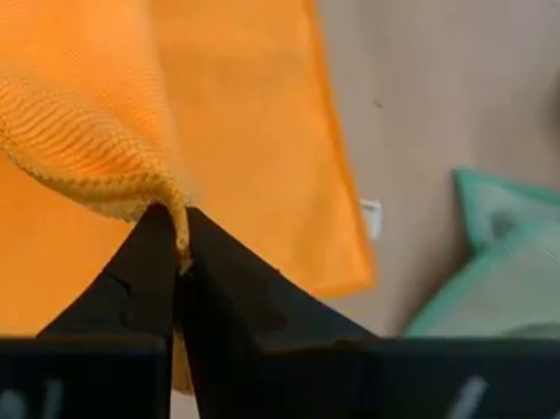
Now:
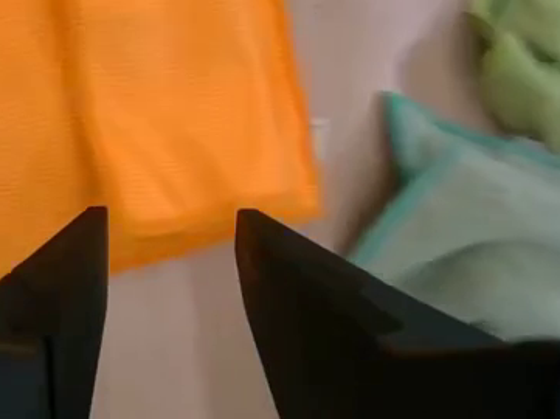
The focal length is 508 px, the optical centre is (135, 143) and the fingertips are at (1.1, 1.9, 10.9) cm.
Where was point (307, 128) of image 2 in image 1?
[362, 214]
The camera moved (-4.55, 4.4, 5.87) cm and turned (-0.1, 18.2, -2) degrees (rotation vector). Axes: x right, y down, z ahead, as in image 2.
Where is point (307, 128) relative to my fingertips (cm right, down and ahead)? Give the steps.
Match in image 1: (362, 214)
Lens distortion: small
Without the rotation = (362, 214) rotated by (0.1, -18.2, 2) degrees = (185, 212)
Disparity in x = 185 - 307 = -122 px
Pixels from centre = 185 - 135 = 50 px
Depth = (focal length * move right - pixels from centre * move ahead) / disparity = (508 * (-4.55) - 50 * 5.87) / (-122) = (-2311.4 - 293.5) / (-122) = -2604.9 / (-122) = 21.4 cm
Right of the camera = (x - centre x) * depth / focal length = (307 - 135) * 21.4 / 508 = 7.2 cm
Down from the camera = (y - centre y) * depth / focal length = (128 - 143) * 21.4 / 508 = -0.6 cm
From the fingertips = (right, down, depth) - fingertips = (7.2, -0.6, 21.4) - (1.1, 1.9, 10.9) = (6.1, -2.5, 10.5) cm
Is that point where the fingertips would close? no
